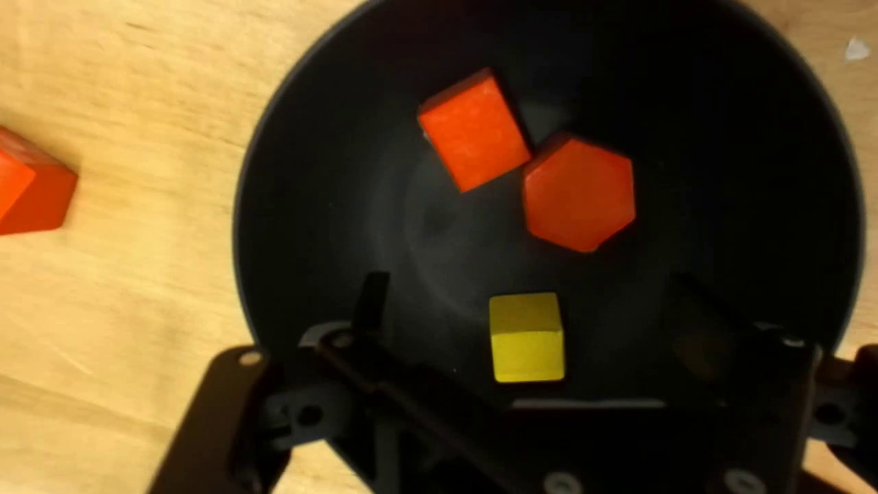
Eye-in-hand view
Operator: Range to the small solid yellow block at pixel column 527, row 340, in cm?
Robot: around 19.1 centimetres
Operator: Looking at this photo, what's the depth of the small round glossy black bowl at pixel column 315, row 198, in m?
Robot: around 0.163 metres
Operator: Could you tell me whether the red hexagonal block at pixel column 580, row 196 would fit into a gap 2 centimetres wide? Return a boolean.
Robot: false
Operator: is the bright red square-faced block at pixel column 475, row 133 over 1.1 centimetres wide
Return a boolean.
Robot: true
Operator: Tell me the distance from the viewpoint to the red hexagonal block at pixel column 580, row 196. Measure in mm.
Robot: around 171 millimetres
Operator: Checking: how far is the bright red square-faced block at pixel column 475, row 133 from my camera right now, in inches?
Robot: around 6.5 inches
